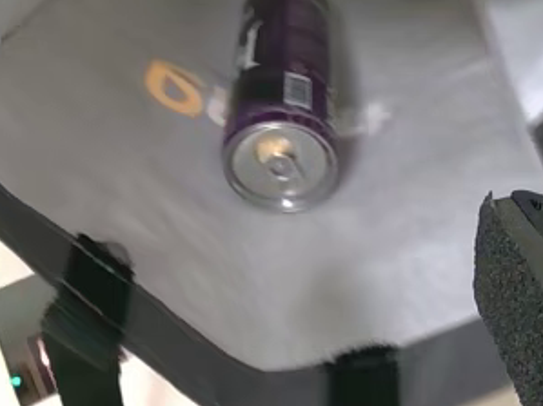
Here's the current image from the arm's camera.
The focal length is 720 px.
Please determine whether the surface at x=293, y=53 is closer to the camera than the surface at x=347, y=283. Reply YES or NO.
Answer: NO
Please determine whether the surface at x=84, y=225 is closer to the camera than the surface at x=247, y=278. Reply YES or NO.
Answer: YES
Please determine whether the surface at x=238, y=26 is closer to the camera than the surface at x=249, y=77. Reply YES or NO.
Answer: NO
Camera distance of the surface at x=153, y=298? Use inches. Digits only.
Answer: 10.6
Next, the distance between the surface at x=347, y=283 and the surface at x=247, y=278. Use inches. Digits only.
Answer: 1.7
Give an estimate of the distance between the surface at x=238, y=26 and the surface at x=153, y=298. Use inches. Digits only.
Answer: 8.4
